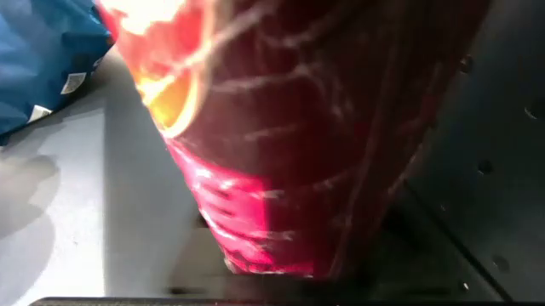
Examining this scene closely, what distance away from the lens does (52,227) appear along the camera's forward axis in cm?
18.5

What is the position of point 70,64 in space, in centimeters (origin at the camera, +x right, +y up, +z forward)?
(-16.6, 7.2, 22.9)

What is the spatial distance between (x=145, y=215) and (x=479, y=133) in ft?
0.626

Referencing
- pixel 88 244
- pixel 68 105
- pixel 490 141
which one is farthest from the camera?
pixel 68 105

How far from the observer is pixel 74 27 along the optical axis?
0.211m

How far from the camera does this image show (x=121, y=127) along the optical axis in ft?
0.798

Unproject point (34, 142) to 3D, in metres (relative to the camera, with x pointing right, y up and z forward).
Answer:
(-0.201, 0.008, 0.235)

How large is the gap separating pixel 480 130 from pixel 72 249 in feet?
0.754

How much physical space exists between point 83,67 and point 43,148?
0.076 metres

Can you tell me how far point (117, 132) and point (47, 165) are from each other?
5.7 centimetres

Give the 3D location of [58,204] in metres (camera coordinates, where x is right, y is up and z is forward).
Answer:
(-0.151, -0.037, 0.196)

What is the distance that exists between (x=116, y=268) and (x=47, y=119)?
0.564 feet

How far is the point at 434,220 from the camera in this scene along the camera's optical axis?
0.480 feet

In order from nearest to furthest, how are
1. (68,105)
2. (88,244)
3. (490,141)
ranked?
(490,141)
(88,244)
(68,105)

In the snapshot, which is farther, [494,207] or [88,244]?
[88,244]

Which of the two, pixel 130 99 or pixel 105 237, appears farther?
pixel 130 99

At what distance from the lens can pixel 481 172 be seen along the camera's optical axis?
115 millimetres

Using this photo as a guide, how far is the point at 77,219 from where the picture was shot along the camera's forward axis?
0.189m

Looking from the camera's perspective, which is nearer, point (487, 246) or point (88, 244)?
point (487, 246)

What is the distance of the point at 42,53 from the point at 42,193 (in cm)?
10.6

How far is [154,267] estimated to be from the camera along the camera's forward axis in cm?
16.4

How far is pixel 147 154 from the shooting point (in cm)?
22.2

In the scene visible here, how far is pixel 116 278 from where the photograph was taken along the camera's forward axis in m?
0.163
